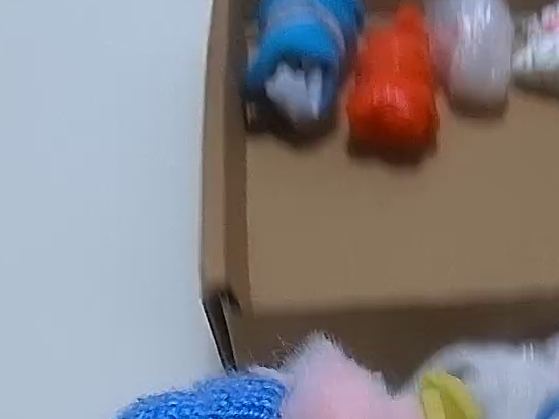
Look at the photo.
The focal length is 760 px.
Q1. Would the centre of the photo get closer to the orange roll at x=392, y=88 if the orange roll at x=392, y=88 were nudged slightly leftward?
A1. Yes

Q2. To grab the orange roll at x=392, y=88 from the side while staying clear of the blue roll at x=306, y=37, approach from its left or right side, camera's view?
A2. Right

